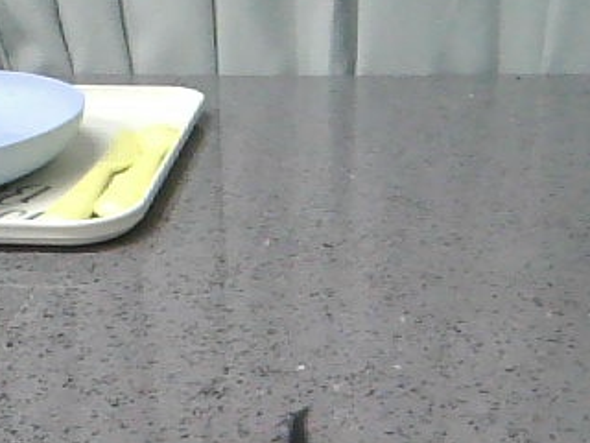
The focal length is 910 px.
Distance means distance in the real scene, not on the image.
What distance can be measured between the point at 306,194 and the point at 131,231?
0.324 ft

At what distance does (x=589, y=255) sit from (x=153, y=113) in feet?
1.06

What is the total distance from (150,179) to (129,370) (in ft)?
0.60

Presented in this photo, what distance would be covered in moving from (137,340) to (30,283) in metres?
0.07

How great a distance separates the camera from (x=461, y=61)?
727 mm

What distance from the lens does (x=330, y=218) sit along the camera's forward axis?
17.51 inches

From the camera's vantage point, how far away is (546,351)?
0.32 meters

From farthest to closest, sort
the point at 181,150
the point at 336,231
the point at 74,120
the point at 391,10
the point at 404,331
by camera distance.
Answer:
the point at 391,10
the point at 181,150
the point at 74,120
the point at 336,231
the point at 404,331

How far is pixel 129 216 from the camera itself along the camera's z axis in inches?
16.35

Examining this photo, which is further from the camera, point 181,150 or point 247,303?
point 181,150

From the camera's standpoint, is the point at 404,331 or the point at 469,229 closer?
the point at 404,331

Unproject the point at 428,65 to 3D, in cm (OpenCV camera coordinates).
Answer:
(10.5, -12.2, 72.8)

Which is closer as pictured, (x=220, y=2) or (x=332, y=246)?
(x=332, y=246)

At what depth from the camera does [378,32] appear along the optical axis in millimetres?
719

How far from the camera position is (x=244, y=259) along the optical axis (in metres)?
0.40

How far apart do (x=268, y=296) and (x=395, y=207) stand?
0.12m

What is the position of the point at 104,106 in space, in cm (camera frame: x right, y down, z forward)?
(-13.3, -8.0, 63.5)

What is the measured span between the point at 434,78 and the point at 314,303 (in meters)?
0.39

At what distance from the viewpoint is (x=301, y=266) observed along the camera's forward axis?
1.291ft

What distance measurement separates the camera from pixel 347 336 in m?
0.33

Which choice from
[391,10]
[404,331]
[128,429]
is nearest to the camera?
[128,429]

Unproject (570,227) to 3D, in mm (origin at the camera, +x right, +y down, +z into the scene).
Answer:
(129, 3, 433)

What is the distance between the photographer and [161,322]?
343mm
